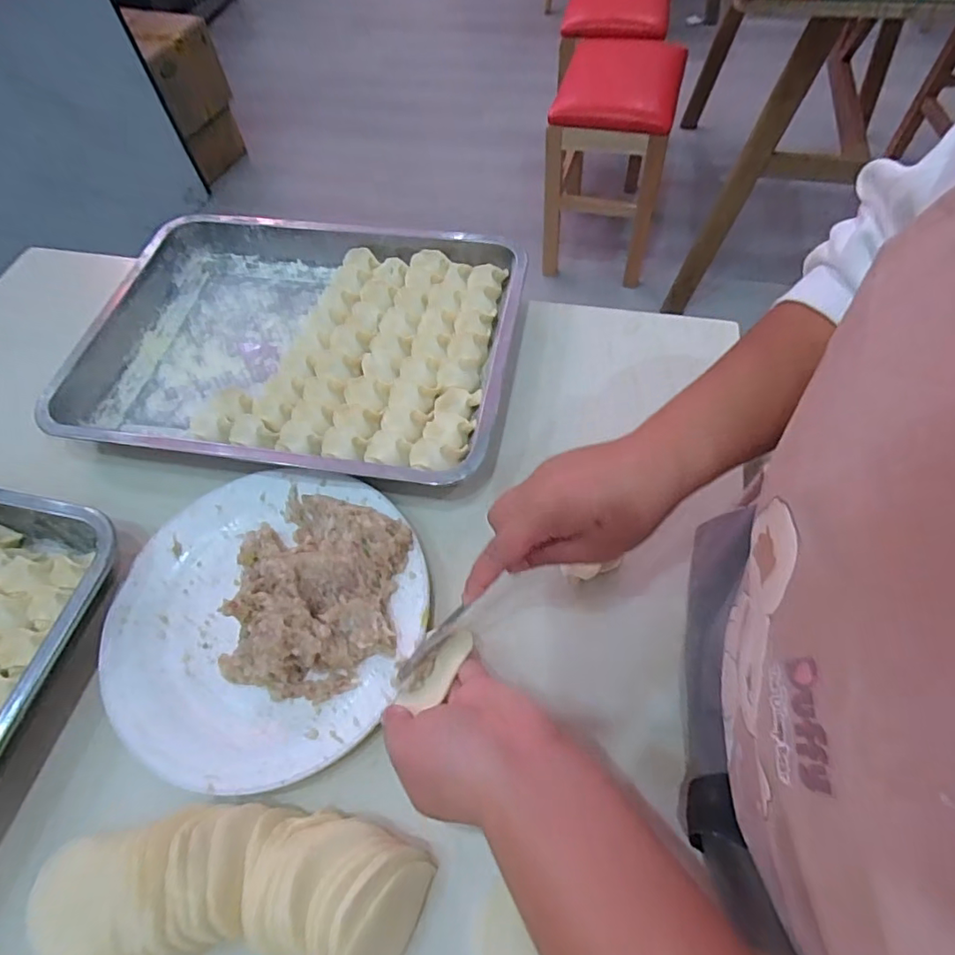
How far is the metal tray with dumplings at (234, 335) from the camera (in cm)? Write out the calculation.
Edges: (67, 356), (502, 415)
Physical size ≈ 41.6 cm
Size in pixels = √((502 − 67)² + (415 − 356)²) = 439 px
Focal length ≈ 550 px
Depth = focal length × physical size / size in pixels = 550 × 41.6 / 439 = 52.1 cm
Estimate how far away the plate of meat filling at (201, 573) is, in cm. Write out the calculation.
Edges: (103, 628), (425, 628)
Physical size ≈ 22.9 cm
Size in pixels = 425 − 103 = 322 px
Depth = focal length × physical size / size in pixels = 550 × 22.9 / 322 = 39.1 cm
